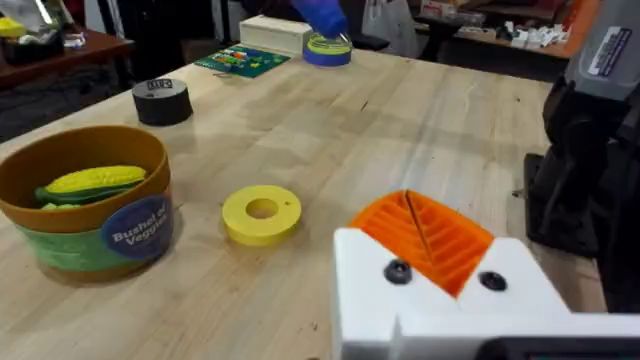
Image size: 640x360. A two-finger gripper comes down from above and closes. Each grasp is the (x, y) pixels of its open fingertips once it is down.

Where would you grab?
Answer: [[217, 215], [263, 216]]

